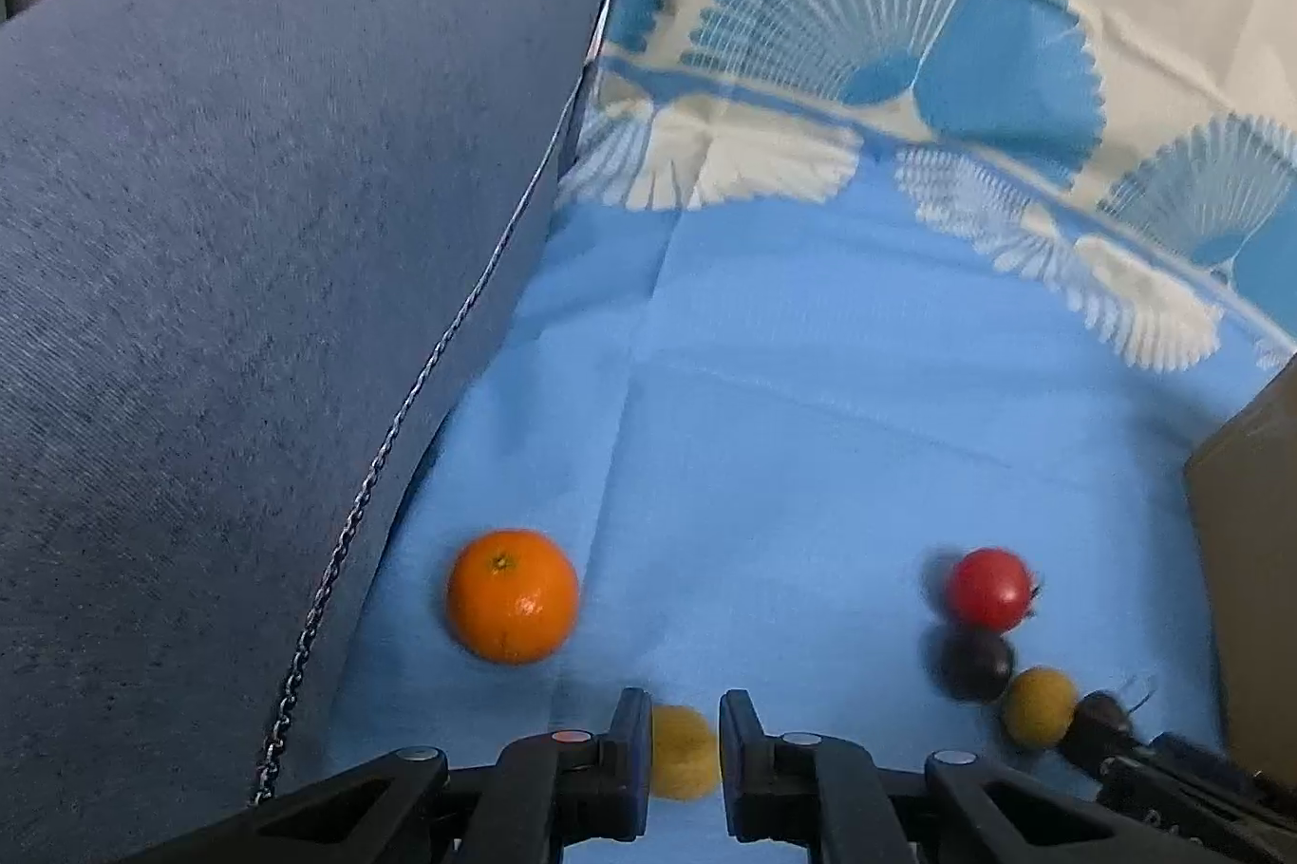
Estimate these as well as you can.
Prompt: To switch this shot from landscape to portrait, suppose you rotate it a quarter turn to the right, clockwise. Would the small yellow fruit at pixel (683, 753) then sit above or below the dark fruit at pixel (975, 663)?
A. above
B. below
Response: A.

Prompt: An arrow in the image starts at the orange at pixel (512, 596) and ends at the red tomato at pixel (991, 587). Ignoring vertical movement, which way does it point, right or left?
A. right
B. left
Response: A.

Prompt: Turning the picture a quarter turn counterclockwise, is the dark fruit at pixel (975, 663) then below or above the small yellow fruit at pixel (683, 753)?
A. below
B. above
Response: B.

Prompt: If a crop mistakenly cut the red tomato at pixel (991, 587) out of the photo, which half was kept, left or right?
A. left
B. right
Response: A.

